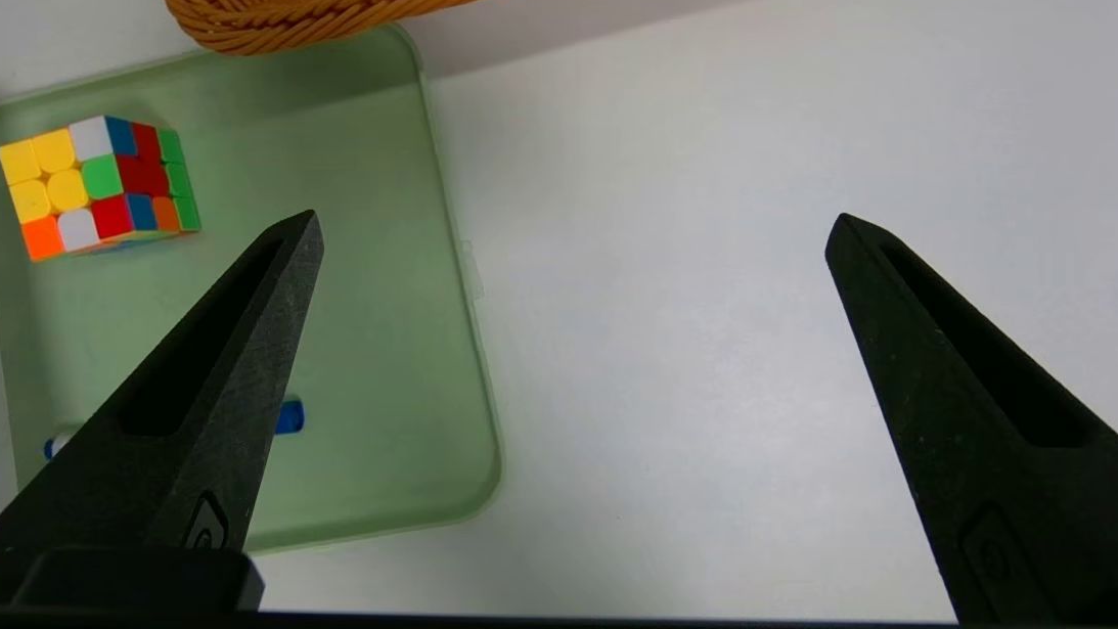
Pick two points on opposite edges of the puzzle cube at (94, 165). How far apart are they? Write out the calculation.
Actual size: about 5.9 cm
Edge pixels: (85, 120), (110, 246)
Apparent size = sqrt((110 - 85)^2 + (246 - 120)^2) = 128 px
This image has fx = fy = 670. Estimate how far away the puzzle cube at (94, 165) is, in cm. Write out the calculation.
Distance from the camera = focal length * actual size / apparent size = 670 * 5.9 / 128 = 30.9 cm
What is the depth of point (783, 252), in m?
0.336
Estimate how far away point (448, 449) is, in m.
0.357
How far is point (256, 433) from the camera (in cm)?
9.8
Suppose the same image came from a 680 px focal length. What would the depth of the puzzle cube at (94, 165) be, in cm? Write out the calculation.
Distance from the camera = focal length * actual size / apparent size = 680 * 5.9 / 128 = 31.3 cm
